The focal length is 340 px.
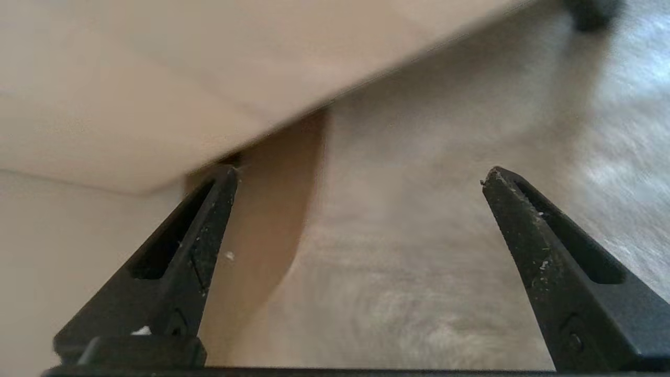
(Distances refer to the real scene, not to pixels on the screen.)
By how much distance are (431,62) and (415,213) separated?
18.4cm

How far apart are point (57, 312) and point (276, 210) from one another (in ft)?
1.406

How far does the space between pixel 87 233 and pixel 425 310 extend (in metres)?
0.634

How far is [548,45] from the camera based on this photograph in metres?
0.310

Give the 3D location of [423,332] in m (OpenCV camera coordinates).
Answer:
(0.084, 0.139, 0.327)

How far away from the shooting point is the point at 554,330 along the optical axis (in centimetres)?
7.8

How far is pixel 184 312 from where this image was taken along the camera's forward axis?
0.244 ft

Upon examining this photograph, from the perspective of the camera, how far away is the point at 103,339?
0.055 metres

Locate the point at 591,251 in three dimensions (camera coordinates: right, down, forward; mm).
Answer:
(57, 14, 74)

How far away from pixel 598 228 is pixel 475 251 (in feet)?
0.315

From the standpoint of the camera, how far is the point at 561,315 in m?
0.074

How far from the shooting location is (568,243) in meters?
0.078

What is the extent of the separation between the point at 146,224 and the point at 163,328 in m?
0.719

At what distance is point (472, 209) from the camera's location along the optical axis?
321 mm

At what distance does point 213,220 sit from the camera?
0.303 ft

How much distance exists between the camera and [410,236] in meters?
0.364

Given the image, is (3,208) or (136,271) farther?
(3,208)

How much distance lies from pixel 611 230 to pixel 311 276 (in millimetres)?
343

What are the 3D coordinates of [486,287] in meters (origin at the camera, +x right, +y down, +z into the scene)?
(0.131, 0.085, 0.294)

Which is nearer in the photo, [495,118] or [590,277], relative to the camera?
[590,277]

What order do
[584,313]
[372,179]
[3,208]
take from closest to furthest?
1. [584,313]
2. [372,179]
3. [3,208]

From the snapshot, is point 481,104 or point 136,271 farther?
point 481,104

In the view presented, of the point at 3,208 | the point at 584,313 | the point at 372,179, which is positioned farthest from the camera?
the point at 3,208
